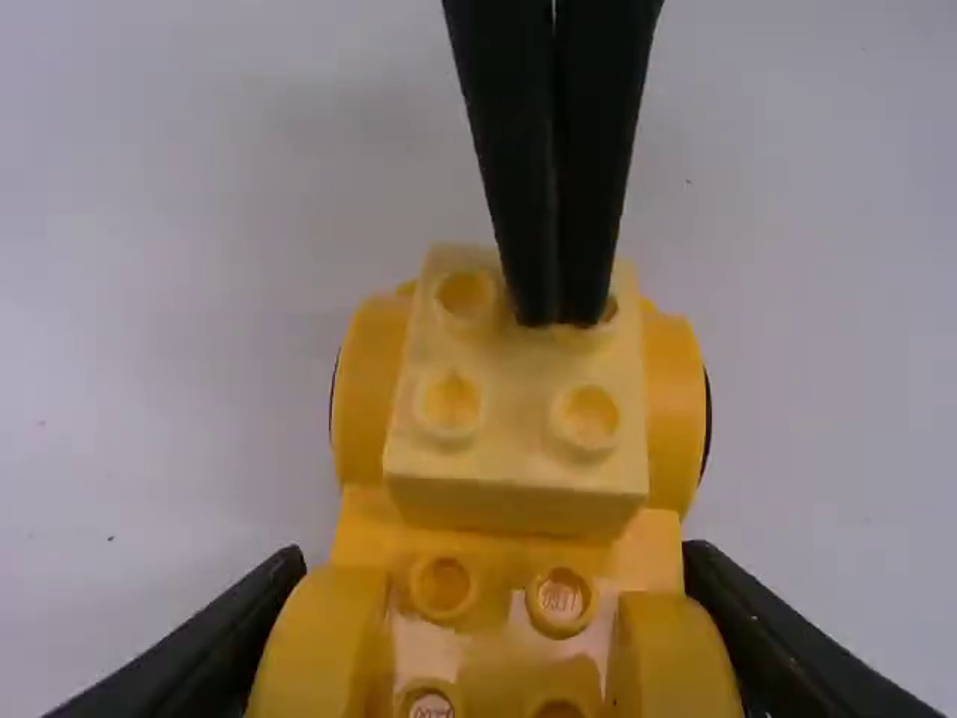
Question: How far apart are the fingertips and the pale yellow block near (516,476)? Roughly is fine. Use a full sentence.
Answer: The Euclidean distance from the gripper fingertips to the pale yellow block near (516,476) is 35 millimetres.

